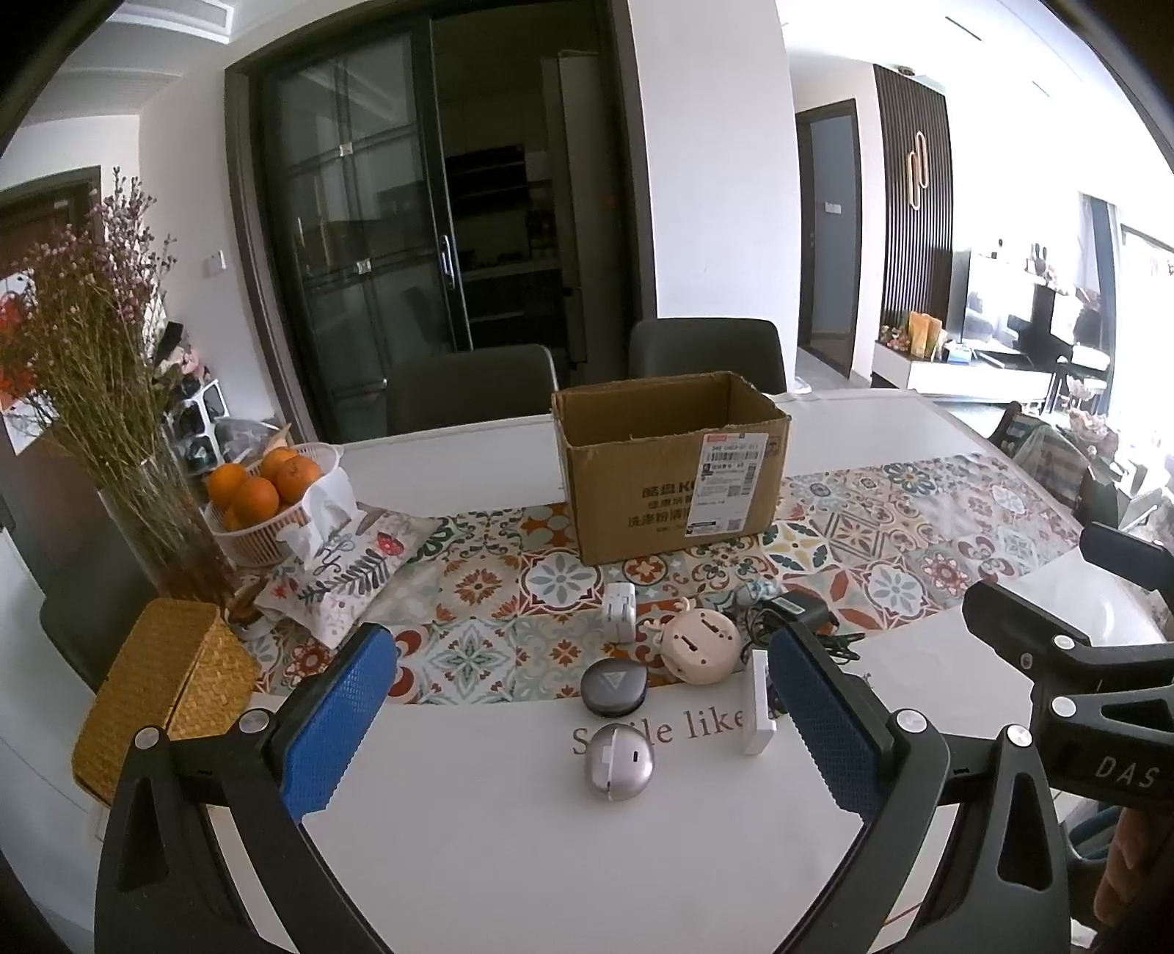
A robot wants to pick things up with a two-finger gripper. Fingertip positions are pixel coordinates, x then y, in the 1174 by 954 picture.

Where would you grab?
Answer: [[594, 621], [646, 619]]

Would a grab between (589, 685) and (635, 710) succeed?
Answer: No

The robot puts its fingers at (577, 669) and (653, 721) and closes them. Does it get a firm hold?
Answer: Yes

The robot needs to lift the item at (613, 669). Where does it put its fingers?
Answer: [[571, 696], [661, 689]]

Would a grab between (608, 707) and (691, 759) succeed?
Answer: No

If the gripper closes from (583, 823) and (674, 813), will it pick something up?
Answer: No

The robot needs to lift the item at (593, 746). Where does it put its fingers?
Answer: [[574, 770], [667, 762]]

